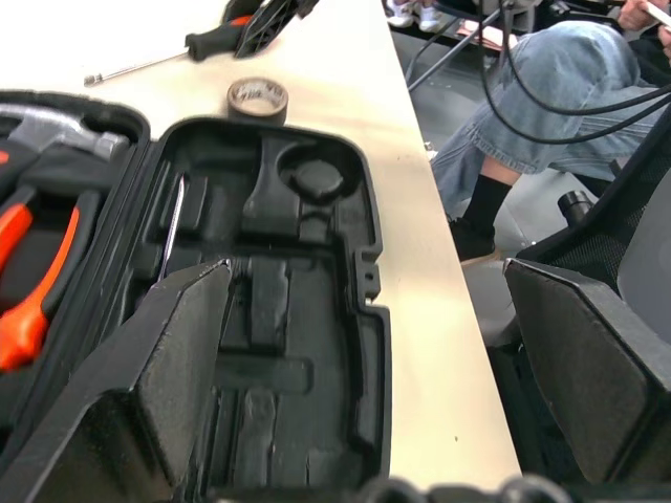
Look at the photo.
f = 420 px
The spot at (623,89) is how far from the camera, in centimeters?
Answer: 83.1 cm.
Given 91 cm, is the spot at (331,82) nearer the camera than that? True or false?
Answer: True.
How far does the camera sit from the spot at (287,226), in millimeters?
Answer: 249 mm.
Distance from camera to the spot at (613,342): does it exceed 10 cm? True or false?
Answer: False.
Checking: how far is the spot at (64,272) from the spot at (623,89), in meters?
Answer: 1.015 m.
